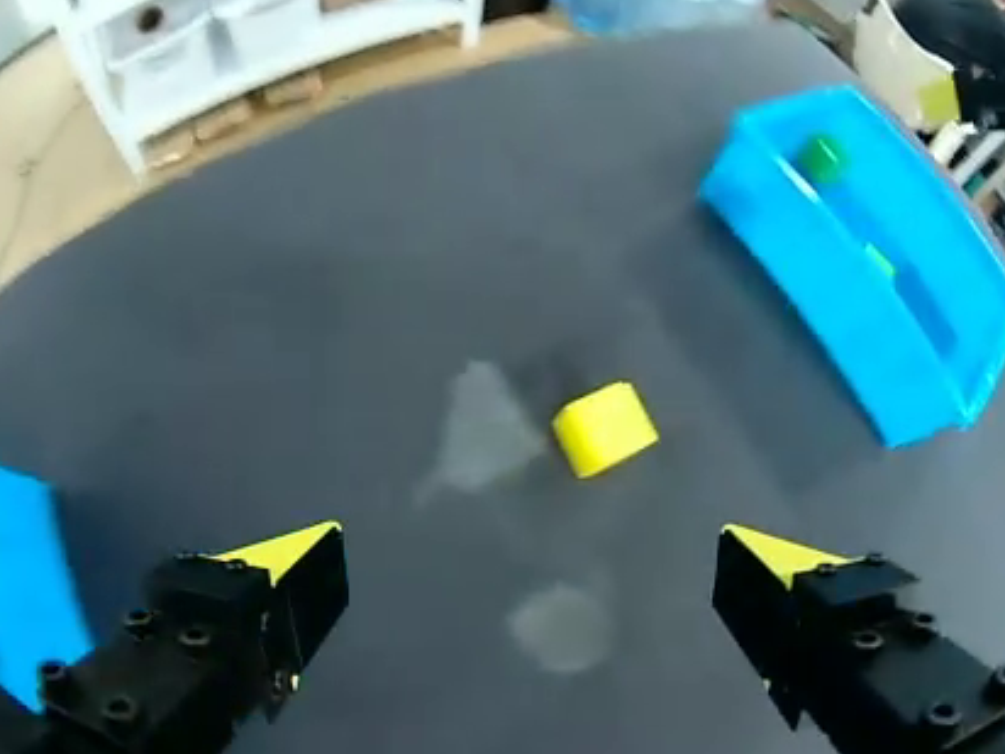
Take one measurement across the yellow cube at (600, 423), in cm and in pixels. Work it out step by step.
True size ≈ 3.2 cm
Edges: (588, 397), (620, 462)
Size in pixels = √((620 - 588)² + (462 - 397)²) = 72 px
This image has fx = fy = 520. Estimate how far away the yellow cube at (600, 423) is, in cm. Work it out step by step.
Depth = focal length · true size / size in pixels = 520 · 3.2 / 72 = 23.1 cm
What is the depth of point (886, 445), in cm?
27.3
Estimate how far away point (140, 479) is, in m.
0.20
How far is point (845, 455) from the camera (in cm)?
26.6
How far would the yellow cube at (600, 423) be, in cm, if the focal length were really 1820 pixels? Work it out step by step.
Depth = focal length · true size / size in pixels = 1820 · 3.2 / 72 = 80.9 cm
